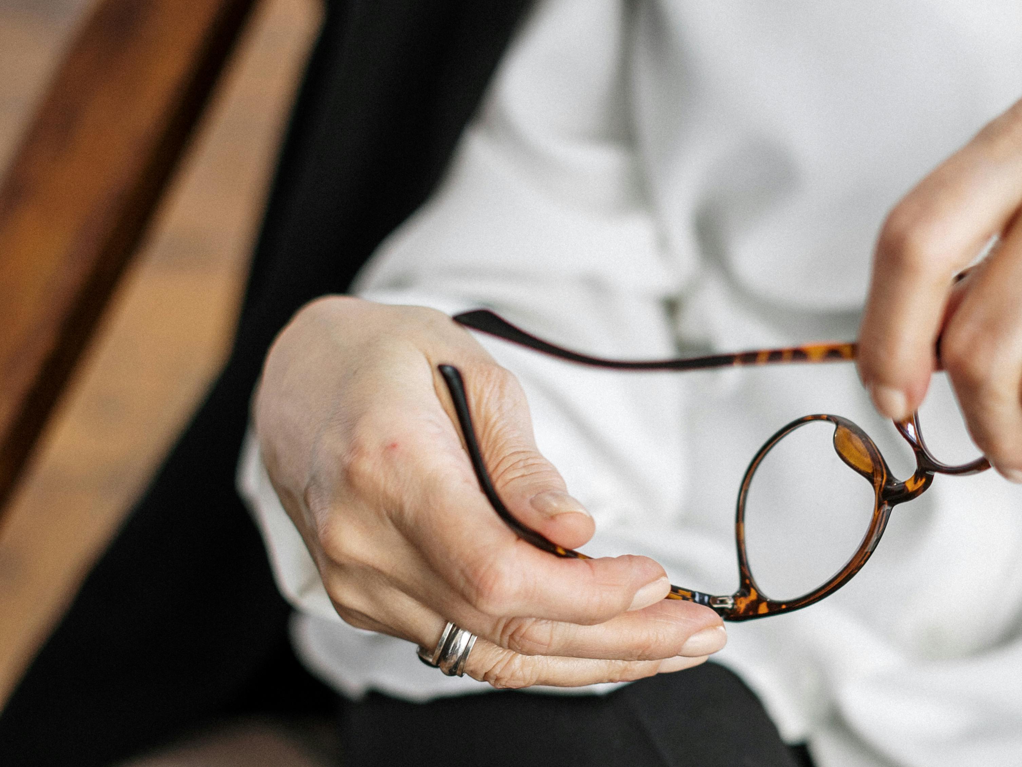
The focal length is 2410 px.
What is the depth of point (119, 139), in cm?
111.2
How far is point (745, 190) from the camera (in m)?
0.98
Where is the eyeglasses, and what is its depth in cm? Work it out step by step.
Location: (778, 491)
Edges: (440, 373), (981, 471)
Size in pixels = sqrt((981 - 440)^2 + (471 - 373)^2) = 550 px
Real size ≈ 20.8 cm
Depth = focal length * real size / size in pixels = 2410 * 20.8 / 550 = 91.1 cm
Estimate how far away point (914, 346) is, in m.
0.74
